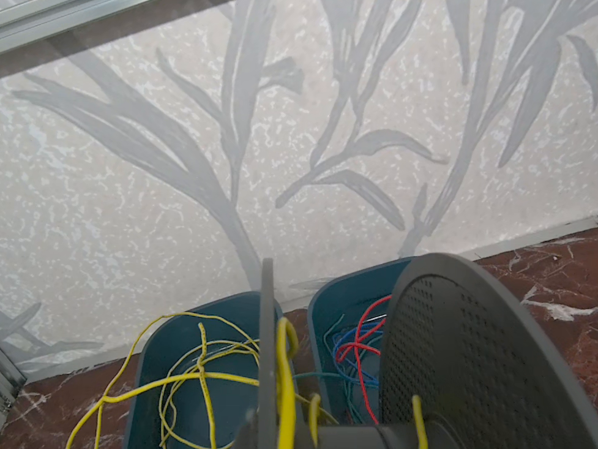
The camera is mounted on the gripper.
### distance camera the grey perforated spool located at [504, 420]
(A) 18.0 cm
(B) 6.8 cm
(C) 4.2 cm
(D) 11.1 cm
D

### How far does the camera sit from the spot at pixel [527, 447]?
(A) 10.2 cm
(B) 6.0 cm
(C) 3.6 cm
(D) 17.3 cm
A

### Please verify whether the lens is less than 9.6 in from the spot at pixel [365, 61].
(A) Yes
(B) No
B

